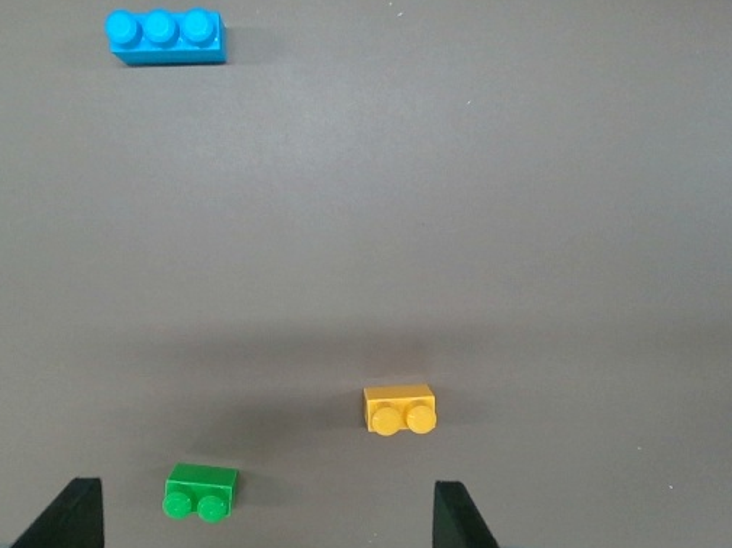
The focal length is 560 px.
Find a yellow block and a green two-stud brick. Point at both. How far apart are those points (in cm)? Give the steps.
Yellow block: at (402, 409), depth ≈ 51.4 cm
Green two-stud brick: at (202, 493), depth ≈ 52.4 cm
Offset across the image ≈ 20.2 cm
Depth offset = 52.4 - 51.4 = 1.0 cm
Straight-line distance = √(offset across the image² + depth offset²) = √(20.2² + 1.0²) = 20.2 cm
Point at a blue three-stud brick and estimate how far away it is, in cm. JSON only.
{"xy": [167, 36], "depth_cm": 46.8}
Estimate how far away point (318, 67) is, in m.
0.513
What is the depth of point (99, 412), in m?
0.555
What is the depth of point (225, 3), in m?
0.507
